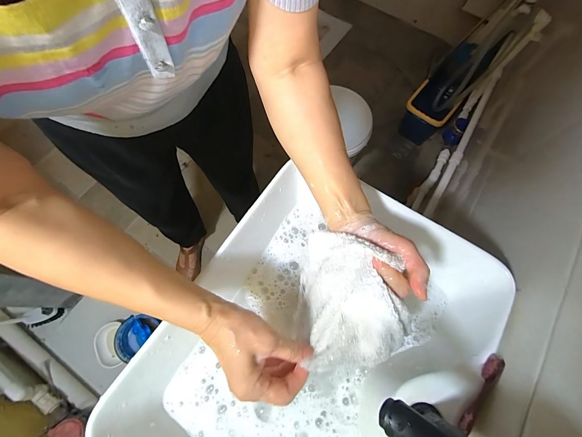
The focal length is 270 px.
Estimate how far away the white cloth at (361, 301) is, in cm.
33.6
